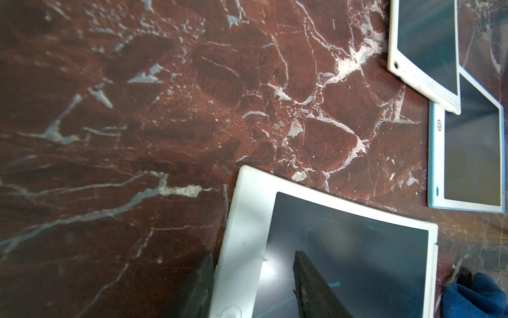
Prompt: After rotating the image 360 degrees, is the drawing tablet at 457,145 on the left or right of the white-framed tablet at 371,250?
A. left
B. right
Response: B

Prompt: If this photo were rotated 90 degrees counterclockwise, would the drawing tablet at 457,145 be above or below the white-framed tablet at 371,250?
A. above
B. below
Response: A

